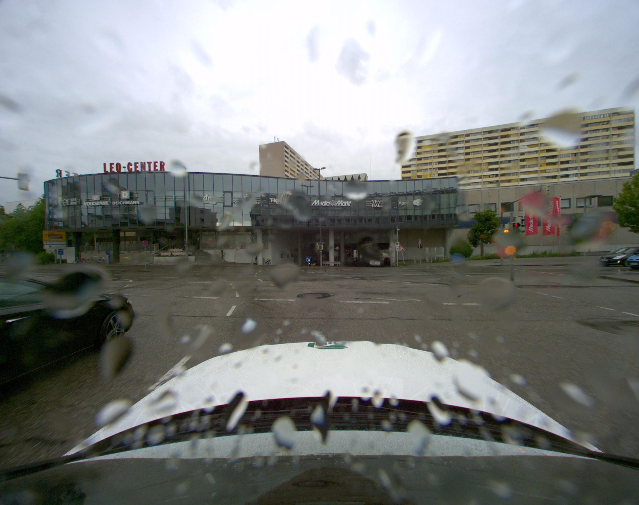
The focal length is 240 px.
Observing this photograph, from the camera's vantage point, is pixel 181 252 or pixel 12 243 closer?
pixel 181 252

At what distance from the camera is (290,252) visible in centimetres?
4529

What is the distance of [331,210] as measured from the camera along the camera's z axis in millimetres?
35758

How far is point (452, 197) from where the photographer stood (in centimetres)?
3468

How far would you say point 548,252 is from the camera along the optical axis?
30.0 metres

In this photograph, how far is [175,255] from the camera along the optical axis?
103 feet

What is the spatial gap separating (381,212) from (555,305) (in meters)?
30.8

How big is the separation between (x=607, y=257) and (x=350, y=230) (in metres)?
31.1

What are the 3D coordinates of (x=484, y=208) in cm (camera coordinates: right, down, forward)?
(2662, -701, 3970)

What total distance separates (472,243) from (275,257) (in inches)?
1309

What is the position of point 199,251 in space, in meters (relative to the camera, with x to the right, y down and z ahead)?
(-18.32, 0.03, 35.27)

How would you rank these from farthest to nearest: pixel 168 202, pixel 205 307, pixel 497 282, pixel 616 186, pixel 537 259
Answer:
1. pixel 616 186
2. pixel 168 202
3. pixel 537 259
4. pixel 497 282
5. pixel 205 307

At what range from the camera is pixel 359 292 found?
897 centimetres

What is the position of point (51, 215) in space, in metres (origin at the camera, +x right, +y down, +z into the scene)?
(-42.62, -5.47, 37.33)

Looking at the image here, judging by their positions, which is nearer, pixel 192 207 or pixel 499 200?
pixel 192 207

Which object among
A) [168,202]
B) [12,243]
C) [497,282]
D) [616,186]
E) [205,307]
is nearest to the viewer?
[205,307]

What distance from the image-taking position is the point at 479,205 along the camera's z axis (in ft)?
135

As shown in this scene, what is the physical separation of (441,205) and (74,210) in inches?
2290

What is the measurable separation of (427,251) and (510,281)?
30.1 meters

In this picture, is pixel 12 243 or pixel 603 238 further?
pixel 12 243

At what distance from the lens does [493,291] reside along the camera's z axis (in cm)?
856

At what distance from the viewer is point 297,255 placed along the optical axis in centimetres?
4856

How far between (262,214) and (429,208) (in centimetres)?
2420
